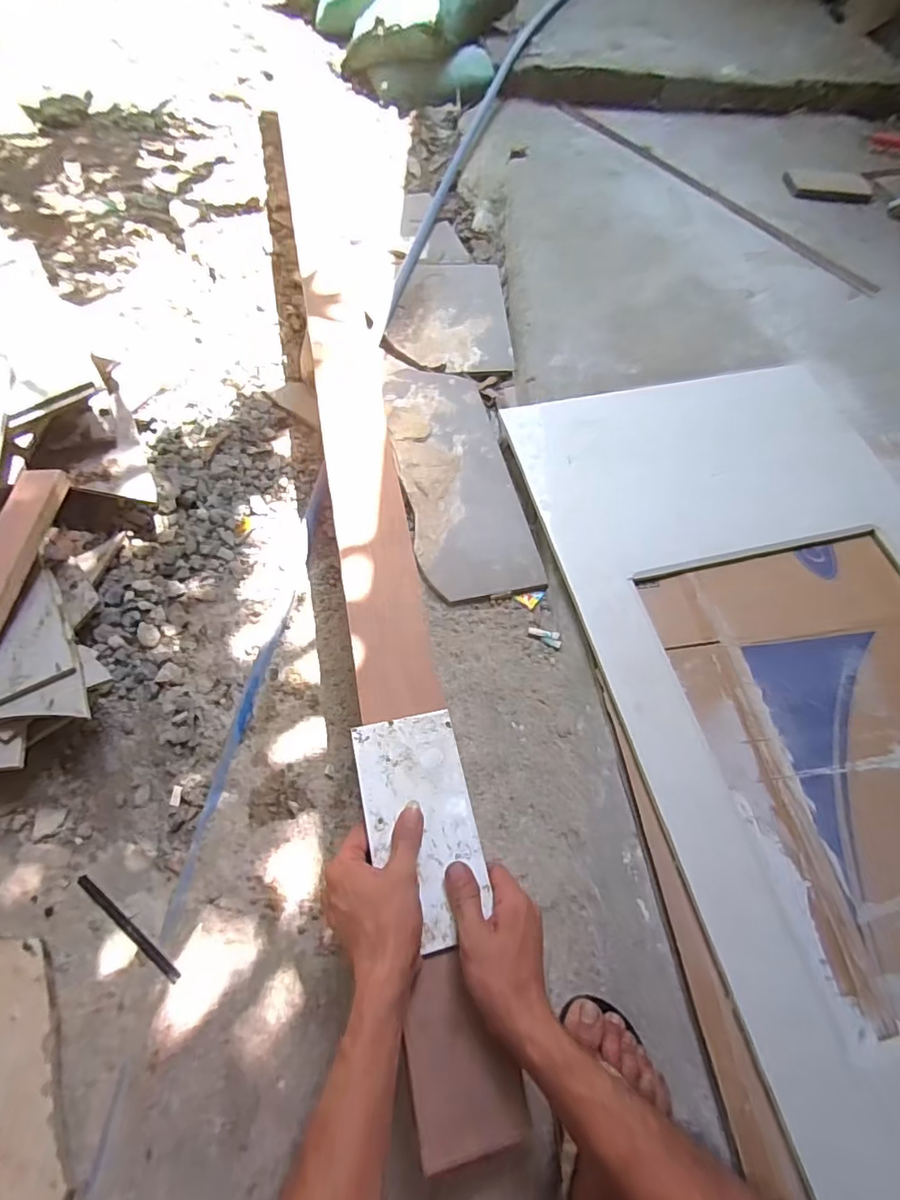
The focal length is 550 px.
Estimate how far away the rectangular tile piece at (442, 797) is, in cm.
50.4
